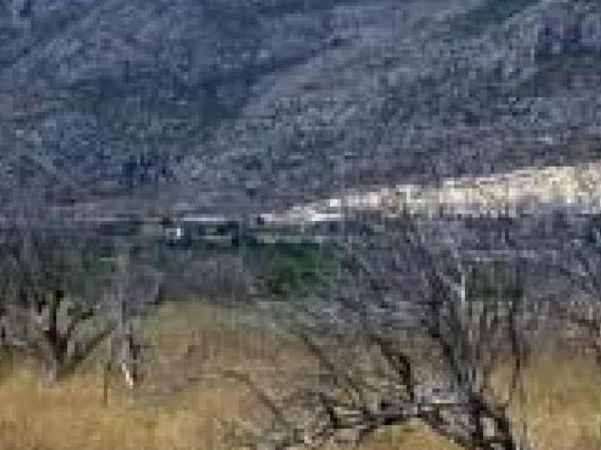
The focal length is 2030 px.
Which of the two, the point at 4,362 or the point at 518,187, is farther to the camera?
the point at 4,362

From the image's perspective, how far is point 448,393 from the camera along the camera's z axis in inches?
371

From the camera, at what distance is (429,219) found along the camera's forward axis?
986 centimetres

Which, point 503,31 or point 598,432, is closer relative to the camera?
point 598,432

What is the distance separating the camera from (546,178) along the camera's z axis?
20.6 m

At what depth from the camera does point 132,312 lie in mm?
29919

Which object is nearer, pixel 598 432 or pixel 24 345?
pixel 598 432

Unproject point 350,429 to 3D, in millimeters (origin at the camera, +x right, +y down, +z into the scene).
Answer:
(234, 949, 9434)

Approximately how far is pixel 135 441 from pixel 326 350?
31.2ft

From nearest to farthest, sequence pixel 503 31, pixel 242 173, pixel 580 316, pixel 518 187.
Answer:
pixel 580 316
pixel 518 187
pixel 242 173
pixel 503 31

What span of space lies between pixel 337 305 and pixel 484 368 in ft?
2.81

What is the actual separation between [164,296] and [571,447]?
21.7 meters

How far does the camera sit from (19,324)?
102 feet

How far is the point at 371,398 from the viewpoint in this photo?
10.2 m

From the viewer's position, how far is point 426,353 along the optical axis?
382 inches

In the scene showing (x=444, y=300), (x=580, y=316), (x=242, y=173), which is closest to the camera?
(x=444, y=300)

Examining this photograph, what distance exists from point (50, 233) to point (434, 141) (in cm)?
964

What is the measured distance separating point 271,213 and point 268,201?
25.6 inches

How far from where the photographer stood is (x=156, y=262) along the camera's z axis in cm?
3296

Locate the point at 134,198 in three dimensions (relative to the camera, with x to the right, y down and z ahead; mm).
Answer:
(-3914, -626, 47793)

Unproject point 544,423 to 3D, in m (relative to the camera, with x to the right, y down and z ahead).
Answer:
(2.27, 1.86, 19.05)

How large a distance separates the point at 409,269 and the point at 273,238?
991cm

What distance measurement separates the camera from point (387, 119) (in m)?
57.8
